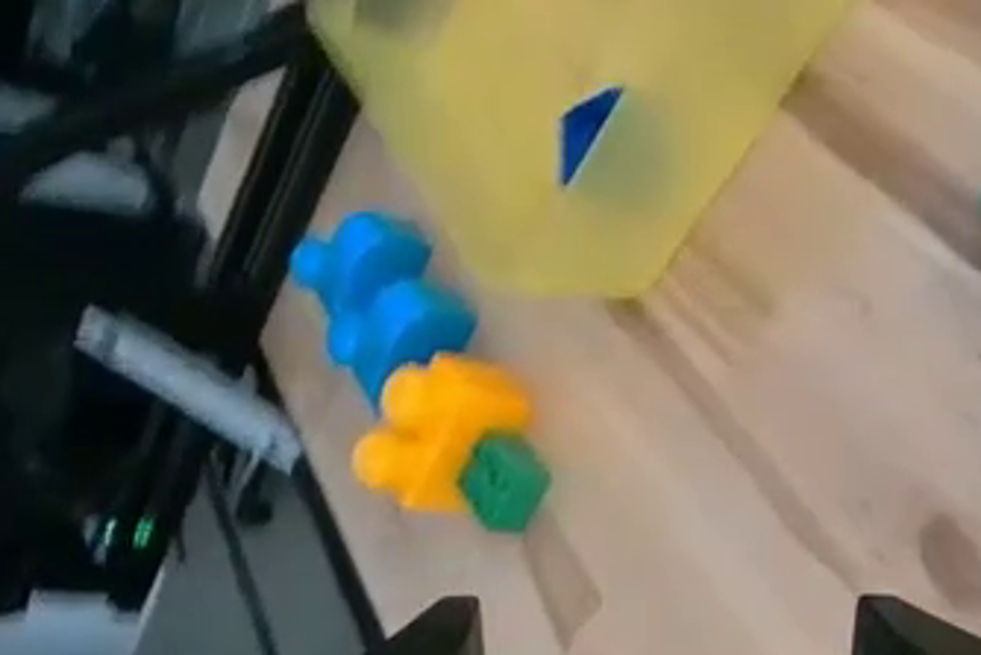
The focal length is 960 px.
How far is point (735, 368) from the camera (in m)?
0.34
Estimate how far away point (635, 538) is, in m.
0.37
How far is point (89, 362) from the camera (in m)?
0.60
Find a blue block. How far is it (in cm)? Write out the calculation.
Position in the image: (418, 321)
Edges: (348, 367), (456, 296)
Apparent span = sqrt((456 - 348)^2 + (367 - 296)^2) = 129 px
Actual span: about 6.1 cm
Distance = focal length * actual span / apparent span = 960 * 6.1 / 129 = 45.4 cm
